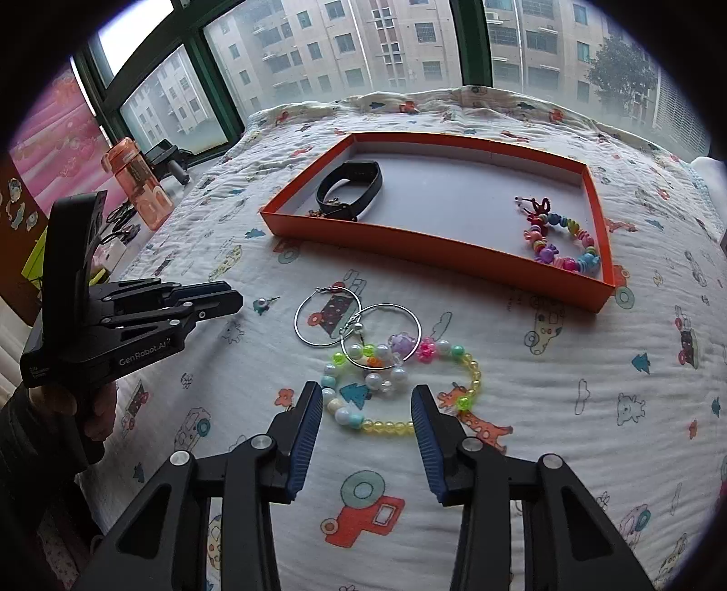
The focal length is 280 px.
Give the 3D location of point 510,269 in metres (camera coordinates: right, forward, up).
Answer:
(0.093, 0.160, 0.029)

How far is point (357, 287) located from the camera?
0.661ft

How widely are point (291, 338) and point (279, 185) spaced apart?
252 mm

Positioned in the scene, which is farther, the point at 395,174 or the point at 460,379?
the point at 395,174

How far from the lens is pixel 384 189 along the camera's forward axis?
0.268 meters

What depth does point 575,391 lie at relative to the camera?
0.403 ft

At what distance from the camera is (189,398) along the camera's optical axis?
6.90 inches

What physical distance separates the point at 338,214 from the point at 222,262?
0.137 metres

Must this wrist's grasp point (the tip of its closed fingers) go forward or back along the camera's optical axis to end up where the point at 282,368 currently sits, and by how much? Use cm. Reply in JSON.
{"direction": "forward", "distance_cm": 4.6}

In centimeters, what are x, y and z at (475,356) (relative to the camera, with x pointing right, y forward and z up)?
(6.4, 15.2, -2.4)

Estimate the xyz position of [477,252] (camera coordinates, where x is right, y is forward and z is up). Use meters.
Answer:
(0.071, 0.162, 0.039)

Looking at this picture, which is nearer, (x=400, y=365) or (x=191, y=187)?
(x=400, y=365)

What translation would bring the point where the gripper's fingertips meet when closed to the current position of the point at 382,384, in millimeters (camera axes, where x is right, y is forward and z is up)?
(8, 20, -2)

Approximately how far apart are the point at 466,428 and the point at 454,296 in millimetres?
87

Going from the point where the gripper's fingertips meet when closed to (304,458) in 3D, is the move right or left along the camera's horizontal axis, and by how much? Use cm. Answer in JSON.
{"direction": "left", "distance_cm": 2.1}

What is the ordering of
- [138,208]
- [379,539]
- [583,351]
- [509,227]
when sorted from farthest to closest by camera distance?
[138,208] → [509,227] → [583,351] → [379,539]

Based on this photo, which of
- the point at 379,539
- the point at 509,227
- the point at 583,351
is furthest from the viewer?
the point at 509,227

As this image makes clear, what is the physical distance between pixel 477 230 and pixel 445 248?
0.057 m

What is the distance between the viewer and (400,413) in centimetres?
14.4

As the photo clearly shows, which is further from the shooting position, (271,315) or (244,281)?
(244,281)

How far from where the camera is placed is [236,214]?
32.3 cm

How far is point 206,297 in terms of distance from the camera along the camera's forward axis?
179mm

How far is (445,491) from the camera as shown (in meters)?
0.064

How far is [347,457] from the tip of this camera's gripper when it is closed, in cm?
4.1

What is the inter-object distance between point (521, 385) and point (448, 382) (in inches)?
1.69

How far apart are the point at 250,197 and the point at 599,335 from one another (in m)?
0.415

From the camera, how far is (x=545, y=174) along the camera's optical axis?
0.771 feet
